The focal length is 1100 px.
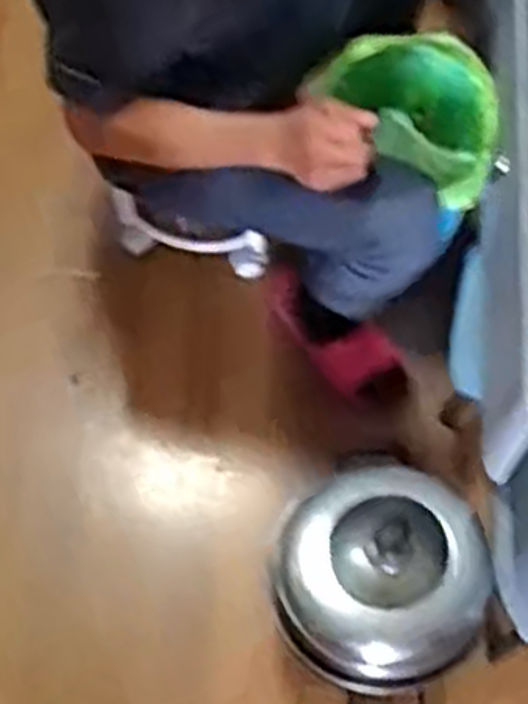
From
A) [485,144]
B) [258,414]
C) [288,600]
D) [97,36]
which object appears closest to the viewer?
[97,36]

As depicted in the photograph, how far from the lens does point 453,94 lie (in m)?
1.552

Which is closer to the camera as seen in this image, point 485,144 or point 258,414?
point 485,144

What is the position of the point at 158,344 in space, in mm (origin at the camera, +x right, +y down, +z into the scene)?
(-160, -9, 1707)

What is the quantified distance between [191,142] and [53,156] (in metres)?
0.569

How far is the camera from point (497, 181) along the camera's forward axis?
149.1cm

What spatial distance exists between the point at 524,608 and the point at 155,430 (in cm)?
64.4

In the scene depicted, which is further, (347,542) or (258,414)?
(258,414)

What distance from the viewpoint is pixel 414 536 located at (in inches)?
51.22

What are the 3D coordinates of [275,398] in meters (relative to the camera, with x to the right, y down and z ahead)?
(0.018, 0.073, 1.679)

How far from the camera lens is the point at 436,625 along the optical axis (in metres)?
1.260

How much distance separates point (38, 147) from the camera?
5.921 feet

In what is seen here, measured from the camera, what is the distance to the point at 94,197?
177.7 cm

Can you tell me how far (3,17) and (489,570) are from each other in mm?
1221

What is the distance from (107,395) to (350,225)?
1.912 ft

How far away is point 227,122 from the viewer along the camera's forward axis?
49.44 inches

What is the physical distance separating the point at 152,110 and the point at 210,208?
176 mm

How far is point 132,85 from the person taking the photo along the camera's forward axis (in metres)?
1.274

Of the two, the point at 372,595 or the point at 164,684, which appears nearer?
the point at 372,595

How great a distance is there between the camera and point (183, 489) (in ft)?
5.496

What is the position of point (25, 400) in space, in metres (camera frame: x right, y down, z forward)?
(-0.365, 0.077, 1.716)

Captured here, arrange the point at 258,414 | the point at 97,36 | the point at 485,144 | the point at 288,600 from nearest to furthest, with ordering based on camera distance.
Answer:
the point at 97,36 → the point at 288,600 → the point at 485,144 → the point at 258,414

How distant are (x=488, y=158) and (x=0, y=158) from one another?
2.580 feet
